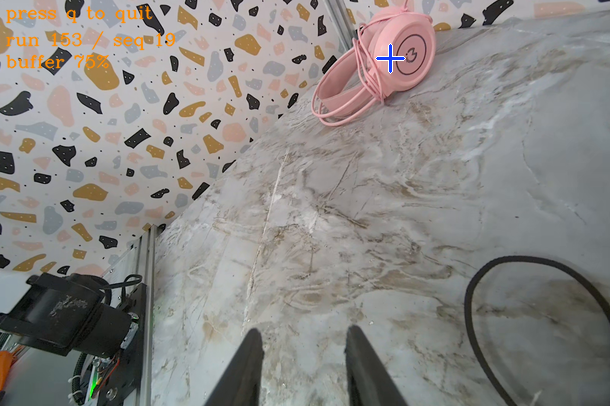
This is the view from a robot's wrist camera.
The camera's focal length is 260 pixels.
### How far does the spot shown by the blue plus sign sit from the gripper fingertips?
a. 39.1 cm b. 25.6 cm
a

